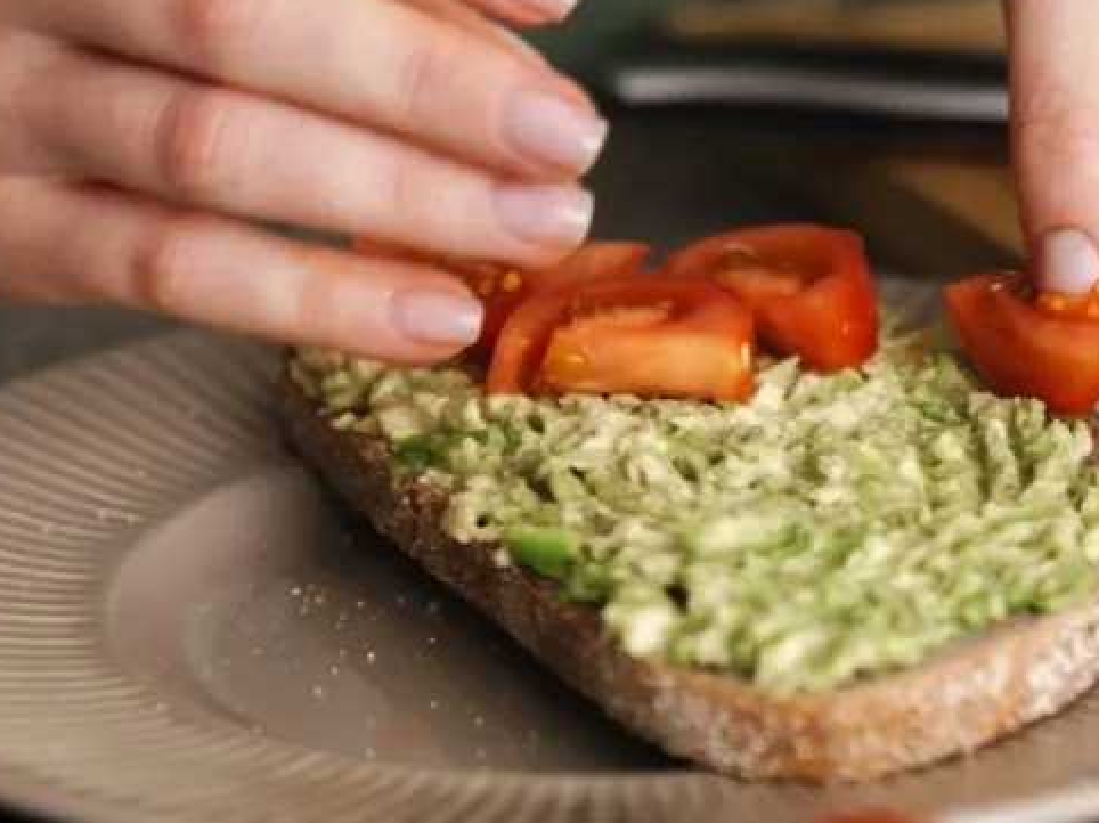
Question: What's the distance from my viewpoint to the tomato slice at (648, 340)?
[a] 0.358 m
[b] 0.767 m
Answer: b

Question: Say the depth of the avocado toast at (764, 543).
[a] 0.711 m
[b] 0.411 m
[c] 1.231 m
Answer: a

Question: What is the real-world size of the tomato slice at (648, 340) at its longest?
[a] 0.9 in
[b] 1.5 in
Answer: b

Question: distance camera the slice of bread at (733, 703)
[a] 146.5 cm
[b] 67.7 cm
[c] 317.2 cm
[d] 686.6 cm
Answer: b

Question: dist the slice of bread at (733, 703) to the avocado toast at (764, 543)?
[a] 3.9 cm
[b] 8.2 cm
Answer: a

